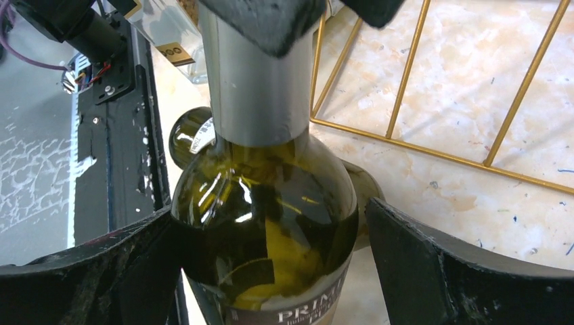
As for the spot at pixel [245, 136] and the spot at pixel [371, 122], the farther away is the spot at pixel [371, 122].
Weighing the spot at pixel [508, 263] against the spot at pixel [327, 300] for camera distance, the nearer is the spot at pixel [508, 263].
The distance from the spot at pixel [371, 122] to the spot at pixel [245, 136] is 243 mm.
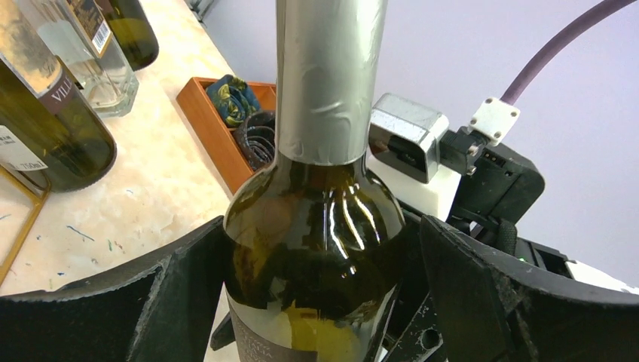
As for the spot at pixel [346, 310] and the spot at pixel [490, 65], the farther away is the spot at pixel [490, 65].
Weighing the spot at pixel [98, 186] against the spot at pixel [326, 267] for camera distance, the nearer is the spot at pixel [326, 267].
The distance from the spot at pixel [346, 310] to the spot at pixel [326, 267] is 17 mm.
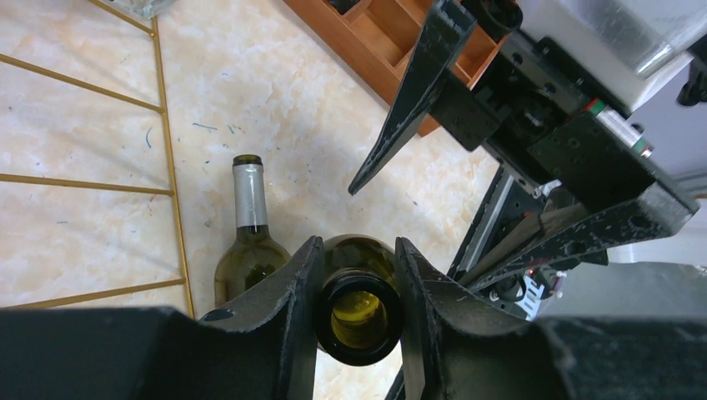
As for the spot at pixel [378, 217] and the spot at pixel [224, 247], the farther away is the spot at pixel [378, 217].
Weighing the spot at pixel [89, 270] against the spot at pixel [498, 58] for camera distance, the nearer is the spot at pixel [498, 58].
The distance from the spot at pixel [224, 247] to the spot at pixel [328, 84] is 231 mm.
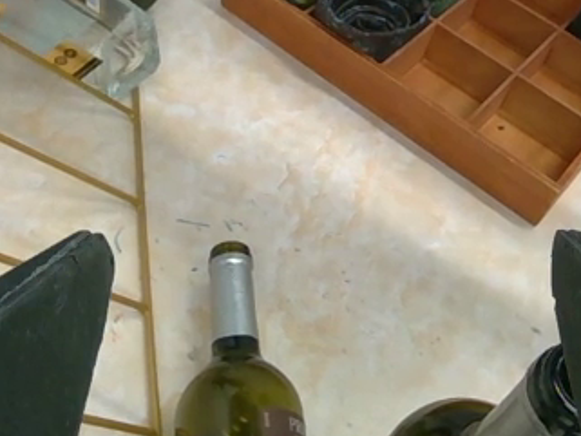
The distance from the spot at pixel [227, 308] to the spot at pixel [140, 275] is 90 mm.
